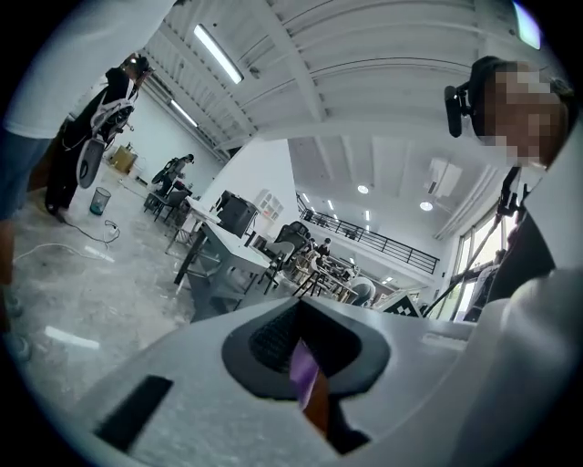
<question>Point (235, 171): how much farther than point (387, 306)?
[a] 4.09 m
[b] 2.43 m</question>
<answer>b</answer>
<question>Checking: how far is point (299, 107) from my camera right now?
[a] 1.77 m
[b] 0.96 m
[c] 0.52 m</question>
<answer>a</answer>
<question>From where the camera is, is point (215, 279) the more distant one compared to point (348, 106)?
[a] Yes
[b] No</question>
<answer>b</answer>
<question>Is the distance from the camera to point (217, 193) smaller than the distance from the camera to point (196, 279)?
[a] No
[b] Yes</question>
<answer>a</answer>
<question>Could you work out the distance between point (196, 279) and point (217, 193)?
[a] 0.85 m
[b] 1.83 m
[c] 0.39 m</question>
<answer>b</answer>
